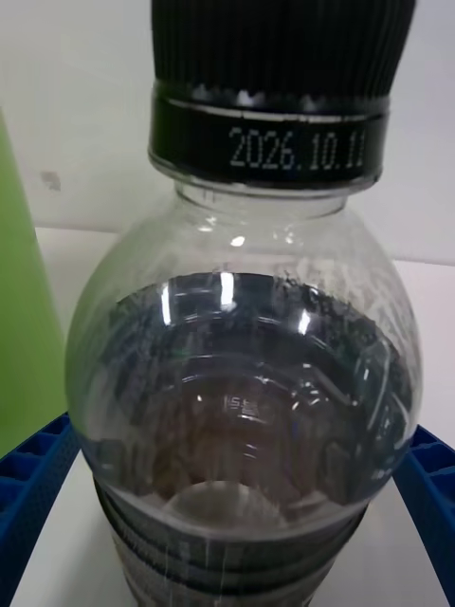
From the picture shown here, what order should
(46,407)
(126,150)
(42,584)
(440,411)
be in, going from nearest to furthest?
(42,584)
(46,407)
(440,411)
(126,150)

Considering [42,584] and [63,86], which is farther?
[63,86]

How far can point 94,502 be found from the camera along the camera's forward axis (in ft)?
0.547

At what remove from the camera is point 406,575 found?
0.493 feet

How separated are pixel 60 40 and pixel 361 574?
1.228 ft

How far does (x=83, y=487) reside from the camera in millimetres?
172

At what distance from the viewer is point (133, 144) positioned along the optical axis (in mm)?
315

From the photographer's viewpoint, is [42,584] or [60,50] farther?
[60,50]

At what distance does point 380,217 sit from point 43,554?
33.7cm

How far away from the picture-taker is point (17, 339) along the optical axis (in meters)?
0.141

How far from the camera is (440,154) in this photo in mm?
297

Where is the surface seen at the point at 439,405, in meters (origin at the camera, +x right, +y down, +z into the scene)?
(0.128, 0.059, 0.220)

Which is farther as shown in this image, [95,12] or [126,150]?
[126,150]

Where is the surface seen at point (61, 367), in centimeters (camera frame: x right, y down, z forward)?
(-7.9, 3.0, 18.2)

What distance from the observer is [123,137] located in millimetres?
312

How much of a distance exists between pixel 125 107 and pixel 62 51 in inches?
2.24

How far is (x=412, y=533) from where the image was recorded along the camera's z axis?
0.163 m

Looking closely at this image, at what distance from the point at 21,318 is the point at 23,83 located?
0.819 feet

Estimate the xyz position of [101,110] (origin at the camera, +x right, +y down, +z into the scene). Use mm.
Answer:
(-99, -159, 300)

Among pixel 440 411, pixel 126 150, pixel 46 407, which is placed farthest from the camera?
pixel 126 150

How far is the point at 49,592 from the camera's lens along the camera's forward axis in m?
0.140

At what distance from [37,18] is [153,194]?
147 mm

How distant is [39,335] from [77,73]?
233 millimetres
